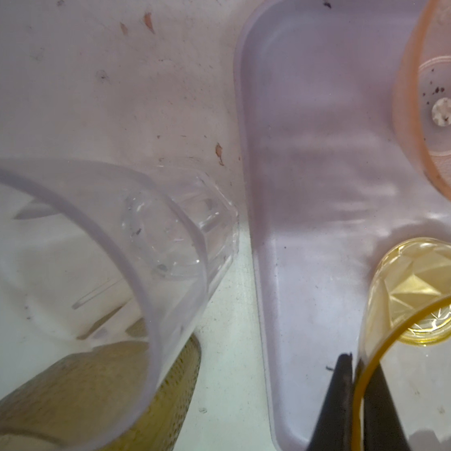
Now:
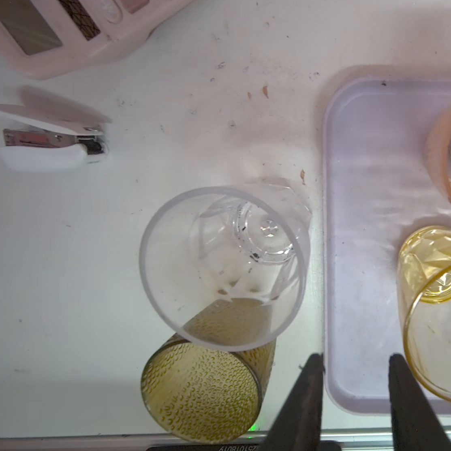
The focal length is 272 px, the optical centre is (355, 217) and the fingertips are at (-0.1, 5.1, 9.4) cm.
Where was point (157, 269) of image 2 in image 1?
out of view
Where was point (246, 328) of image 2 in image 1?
[101, 406]
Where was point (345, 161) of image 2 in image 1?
[279, 129]
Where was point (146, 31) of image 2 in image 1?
out of view
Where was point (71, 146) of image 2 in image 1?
out of view
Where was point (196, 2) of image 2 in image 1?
out of view
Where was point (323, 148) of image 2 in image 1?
[240, 108]
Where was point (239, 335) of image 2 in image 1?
[83, 425]
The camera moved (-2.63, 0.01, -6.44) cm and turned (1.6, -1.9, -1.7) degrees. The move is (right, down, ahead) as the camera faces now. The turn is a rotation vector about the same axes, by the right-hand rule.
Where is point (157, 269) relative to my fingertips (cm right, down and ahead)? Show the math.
Same point in image 1: out of view, so can't triangulate
Depth ≈ 14.0 cm
Right of the camera ≈ -10.2 cm
Down from the camera ≈ 2.5 cm
Offset = (right, down, depth) - fingertips = (-10.2, 2.5, 14.0) - (-0.1, 5.1, 9.4) = (-10.1, -2.6, 4.6) cm
Would the fingertips close on that exact spot? no
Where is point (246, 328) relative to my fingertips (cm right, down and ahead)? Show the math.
Same point in image 1: (101, 406)
Lens distortion: small
Without the rotation = (101, 406) rotated by (-1.6, 1.9, 1.7) degrees = (107, 404)
Shift in x = 107 - 246 = -139 px
Pixels from centre = 107 - 355 = -248 px
Depth = (focal length * move right - pixels from centre * move ahead) / shift = (272 * (-2.63) - (-248) * (-6.44)) / (-139) = (-715.36 - 1597.12) / (-139) = -2312.48 / (-139) = 16.6 cm
Right of the camera ≈ -6.7 cm
Down from the camera ≈ 6.4 cm
Offset = (right, down, depth) - fingertips = (-6.7, 6.4, 16.6) - (-0.1, 5.1, 9.4) = (-6.6, 1.3, 7.2) cm
Would the fingertips close on that exact spot? no
